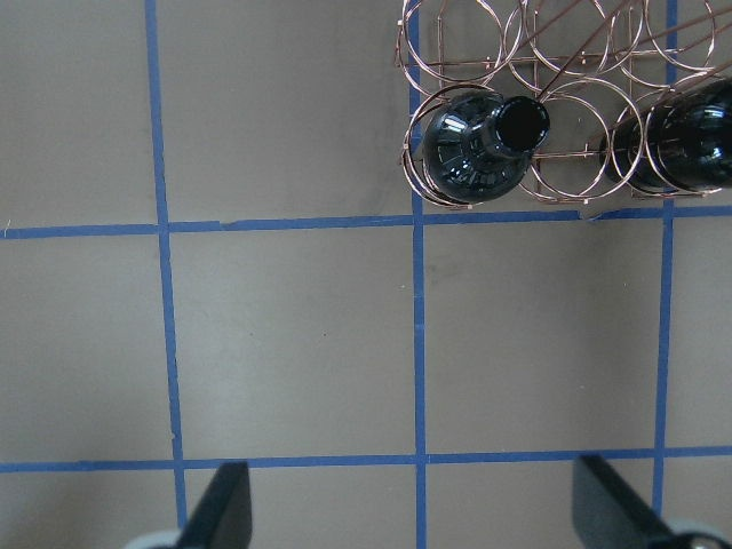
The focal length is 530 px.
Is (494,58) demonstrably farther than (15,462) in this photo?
No

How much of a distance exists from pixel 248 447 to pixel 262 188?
0.261 m

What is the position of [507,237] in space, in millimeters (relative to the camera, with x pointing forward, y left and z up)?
(507, -129, 32)

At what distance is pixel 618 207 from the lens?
19.76 inches

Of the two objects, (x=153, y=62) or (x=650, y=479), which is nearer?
(x=153, y=62)

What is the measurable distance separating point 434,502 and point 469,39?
17.86 inches

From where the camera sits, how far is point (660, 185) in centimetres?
41.7

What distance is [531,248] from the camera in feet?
1.667

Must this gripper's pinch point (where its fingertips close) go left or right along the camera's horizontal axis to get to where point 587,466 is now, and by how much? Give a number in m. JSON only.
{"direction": "right", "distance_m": 0.045}

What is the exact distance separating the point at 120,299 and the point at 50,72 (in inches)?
8.76

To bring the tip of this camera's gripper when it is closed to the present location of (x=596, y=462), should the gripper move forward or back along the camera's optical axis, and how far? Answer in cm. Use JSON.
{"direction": "back", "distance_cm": 2.2}

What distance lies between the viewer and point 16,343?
52.5 centimetres

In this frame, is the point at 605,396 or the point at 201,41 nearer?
the point at 201,41

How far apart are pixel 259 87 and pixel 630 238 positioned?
0.380m

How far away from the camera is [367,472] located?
1.759ft

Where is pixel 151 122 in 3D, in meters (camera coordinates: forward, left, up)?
(0.498, 0.209, 0.140)

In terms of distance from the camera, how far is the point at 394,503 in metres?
0.540

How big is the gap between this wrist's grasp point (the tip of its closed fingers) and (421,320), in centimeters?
36.0

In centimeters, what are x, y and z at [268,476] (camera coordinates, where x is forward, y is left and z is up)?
(53.8, 10.7, -20.9)

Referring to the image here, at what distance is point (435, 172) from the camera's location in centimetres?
34.9

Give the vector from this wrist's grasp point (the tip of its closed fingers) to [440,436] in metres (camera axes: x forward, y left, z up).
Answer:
(0.371, -0.057, -0.106)

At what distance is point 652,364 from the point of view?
51.9cm

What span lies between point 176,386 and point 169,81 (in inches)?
11.58

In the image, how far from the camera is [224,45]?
48.9 centimetres

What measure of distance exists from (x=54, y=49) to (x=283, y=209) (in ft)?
0.851
